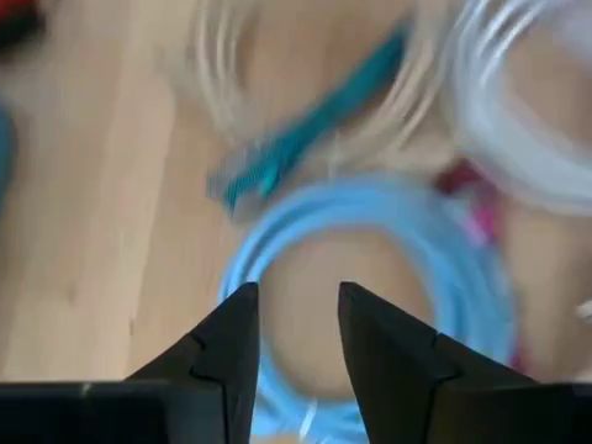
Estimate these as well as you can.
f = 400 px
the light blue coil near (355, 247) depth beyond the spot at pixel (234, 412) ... 0.168 m
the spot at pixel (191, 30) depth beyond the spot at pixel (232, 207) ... 0.051 m
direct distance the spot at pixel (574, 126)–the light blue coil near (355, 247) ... 0.129 m
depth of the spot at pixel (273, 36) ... 0.252 m
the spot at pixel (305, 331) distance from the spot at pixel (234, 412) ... 0.172 m
